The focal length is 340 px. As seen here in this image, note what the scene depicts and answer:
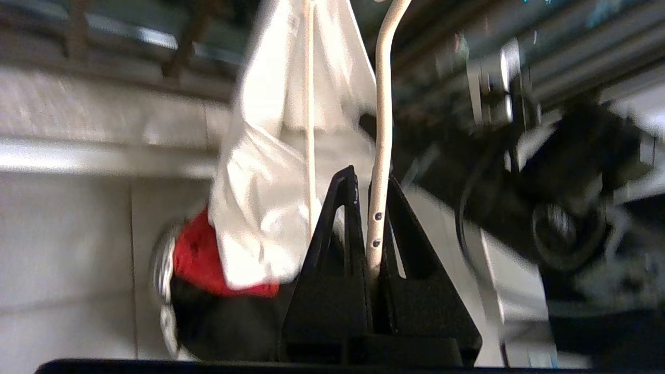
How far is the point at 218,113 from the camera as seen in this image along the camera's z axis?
2.184 ft

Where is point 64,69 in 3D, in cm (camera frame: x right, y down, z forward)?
(-38.9, -17.6, 49.1)

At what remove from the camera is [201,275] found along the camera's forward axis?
0.52 m

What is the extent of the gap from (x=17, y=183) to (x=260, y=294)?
53.9 centimetres

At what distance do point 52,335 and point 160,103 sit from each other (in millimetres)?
490

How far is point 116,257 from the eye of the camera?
74.2 cm

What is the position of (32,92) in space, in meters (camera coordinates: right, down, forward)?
(-0.431, -0.141, 0.486)

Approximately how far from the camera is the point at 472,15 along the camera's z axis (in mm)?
546

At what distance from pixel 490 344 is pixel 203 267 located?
1412mm

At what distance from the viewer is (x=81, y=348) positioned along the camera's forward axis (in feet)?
2.17

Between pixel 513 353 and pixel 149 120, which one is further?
pixel 513 353

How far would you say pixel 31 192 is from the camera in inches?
26.82

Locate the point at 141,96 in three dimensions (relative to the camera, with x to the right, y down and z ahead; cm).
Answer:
(-32.5, -16.1, 57.8)

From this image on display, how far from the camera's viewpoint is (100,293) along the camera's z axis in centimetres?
70.5

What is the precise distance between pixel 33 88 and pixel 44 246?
34.9cm

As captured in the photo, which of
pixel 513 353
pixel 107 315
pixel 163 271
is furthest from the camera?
pixel 513 353

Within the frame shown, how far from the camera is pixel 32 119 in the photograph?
1.607 ft

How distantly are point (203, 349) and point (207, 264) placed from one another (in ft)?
0.40

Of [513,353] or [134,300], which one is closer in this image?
[134,300]

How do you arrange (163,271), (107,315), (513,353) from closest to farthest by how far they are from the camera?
(163,271)
(107,315)
(513,353)

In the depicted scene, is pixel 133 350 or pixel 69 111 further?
pixel 133 350

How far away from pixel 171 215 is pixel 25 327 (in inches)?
13.07

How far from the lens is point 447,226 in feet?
5.12
